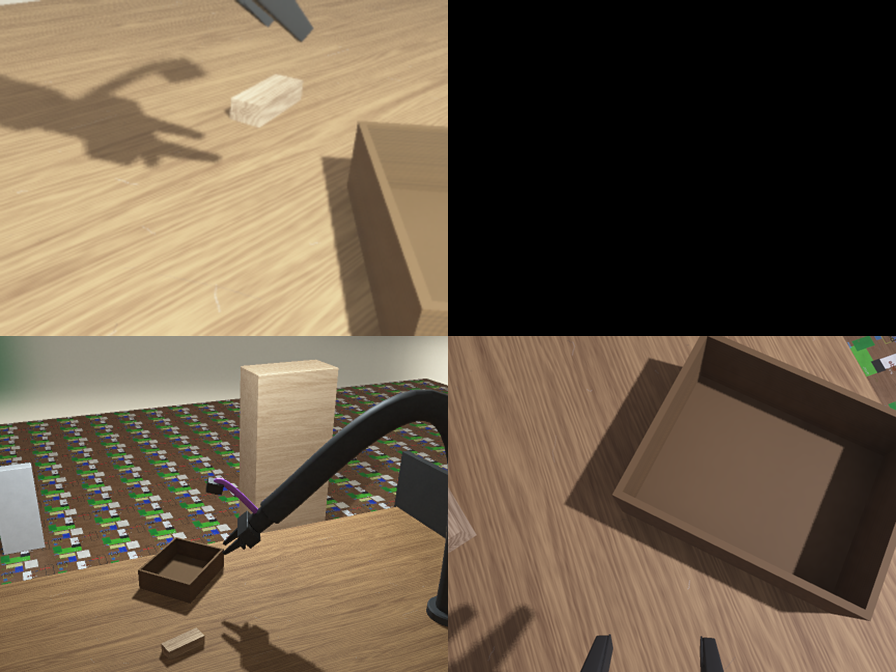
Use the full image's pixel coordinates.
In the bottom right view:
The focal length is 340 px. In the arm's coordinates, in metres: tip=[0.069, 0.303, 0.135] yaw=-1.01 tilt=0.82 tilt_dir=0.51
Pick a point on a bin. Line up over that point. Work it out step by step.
Bin: at (772, 475)
Where the gripper would land if it went straight down: (661, 613)
Gap right in the picture ≈ 0.085 m
Gap up in the picture ≈ 0.105 m
Picture right, in the arm's axes = (cos(yaw), sin(yaw)) = (cos(-1.01), sin(-1.01)) = (0.532, -0.847)
Picture up, in the arm's axes = (-sin(yaw), cos(yaw)) = (0.847, 0.532)
Move = gap right · picture right + gap up · picture up = 0.085 · (0.532, -0.847) + 0.105 · (0.847, 0.532) = (0.134, -0.016) m
New position = tip + move = (0.069, 0.303) + (0.134, -0.016) = (0.203, 0.287) m
Length of the move = √(0.134² + (-0.016)²) = 0.135 m
Already lined up (within 0.02 m)? 0.135 ≥ 0.02, so no
